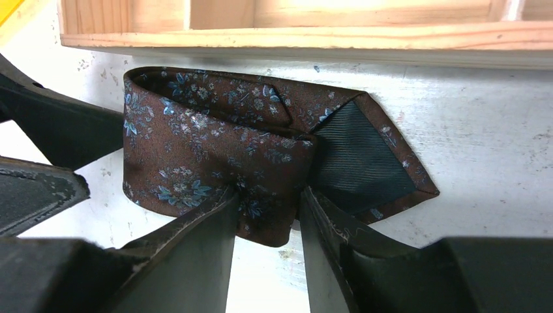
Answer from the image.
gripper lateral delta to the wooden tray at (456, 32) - Right: 0.05 m.
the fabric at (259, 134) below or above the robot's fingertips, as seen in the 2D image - Above.
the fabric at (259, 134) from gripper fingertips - 0.04 m.
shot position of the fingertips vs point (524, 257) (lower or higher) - Higher.
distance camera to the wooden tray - 0.07 m.
